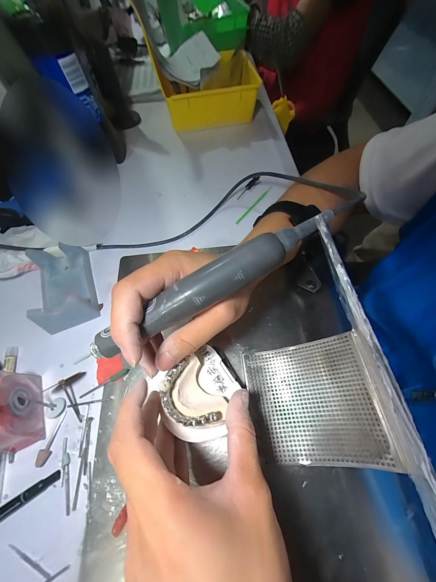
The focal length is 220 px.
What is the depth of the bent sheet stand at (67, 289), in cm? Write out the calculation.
Edges: (59, 243), (59, 332)
True size ≈ 11.1 cm
Size in pixels = 332 - 243 = 89 px
Distance = focal length * true size / size in pixels = 220 * 11.1 / 89 = 27.4 cm
